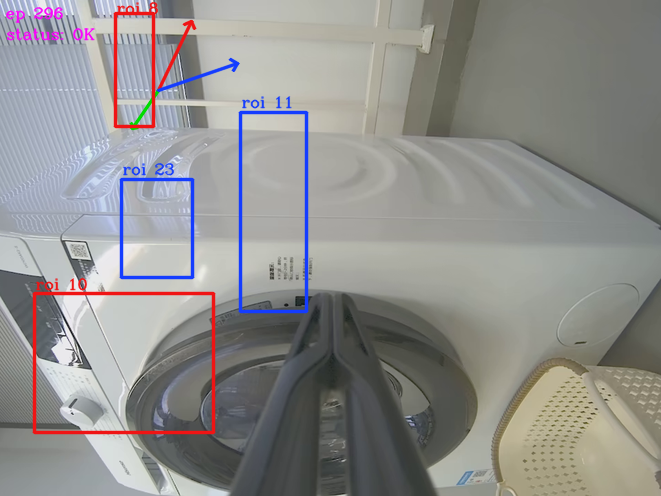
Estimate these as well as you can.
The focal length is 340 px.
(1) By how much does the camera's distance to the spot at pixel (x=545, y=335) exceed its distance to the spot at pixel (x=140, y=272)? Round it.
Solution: about 8 centimetres
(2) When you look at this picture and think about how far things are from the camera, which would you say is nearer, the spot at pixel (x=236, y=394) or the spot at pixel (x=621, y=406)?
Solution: the spot at pixel (x=621, y=406)
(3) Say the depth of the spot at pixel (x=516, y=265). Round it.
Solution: about 36 centimetres
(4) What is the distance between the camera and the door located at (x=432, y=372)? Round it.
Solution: about 37 centimetres
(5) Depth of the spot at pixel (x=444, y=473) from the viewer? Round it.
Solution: about 62 centimetres
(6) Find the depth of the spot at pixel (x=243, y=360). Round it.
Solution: about 38 centimetres
